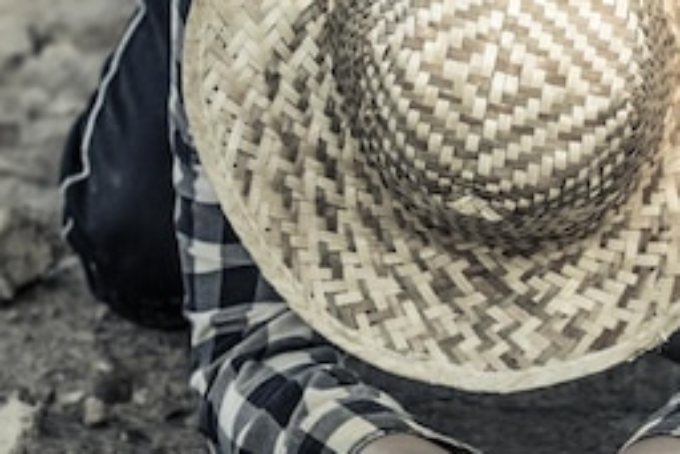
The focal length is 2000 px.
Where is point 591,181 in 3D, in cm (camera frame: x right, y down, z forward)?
(22, -4, 176)

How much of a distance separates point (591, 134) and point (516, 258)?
202mm

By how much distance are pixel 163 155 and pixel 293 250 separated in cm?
59

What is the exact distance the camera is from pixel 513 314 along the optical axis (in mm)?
1891

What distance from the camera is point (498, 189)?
1.76 meters

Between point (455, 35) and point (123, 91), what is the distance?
0.87 m

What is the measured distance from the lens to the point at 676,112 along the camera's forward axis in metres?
1.86

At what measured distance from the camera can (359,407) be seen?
204 centimetres

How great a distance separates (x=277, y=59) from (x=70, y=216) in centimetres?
73

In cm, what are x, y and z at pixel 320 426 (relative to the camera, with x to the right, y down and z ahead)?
(-2, 20, 202)

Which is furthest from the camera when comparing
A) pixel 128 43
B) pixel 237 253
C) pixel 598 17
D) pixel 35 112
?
pixel 35 112

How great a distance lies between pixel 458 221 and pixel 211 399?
16.9 inches

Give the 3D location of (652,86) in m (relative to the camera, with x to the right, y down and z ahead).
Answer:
(0.28, -0.13, 1.77)

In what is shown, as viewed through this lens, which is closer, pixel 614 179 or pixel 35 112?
pixel 614 179

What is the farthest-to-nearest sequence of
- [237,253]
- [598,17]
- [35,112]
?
[35,112], [237,253], [598,17]

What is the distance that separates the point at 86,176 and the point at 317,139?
2.27ft

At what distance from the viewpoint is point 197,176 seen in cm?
208

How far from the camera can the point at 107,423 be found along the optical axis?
245 cm

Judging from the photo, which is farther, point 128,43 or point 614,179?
point 128,43

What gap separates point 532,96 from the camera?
1714mm

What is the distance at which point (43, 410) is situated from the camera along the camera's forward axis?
246 centimetres

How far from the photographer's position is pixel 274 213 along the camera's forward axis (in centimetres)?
192

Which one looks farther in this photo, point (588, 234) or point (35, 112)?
point (35, 112)
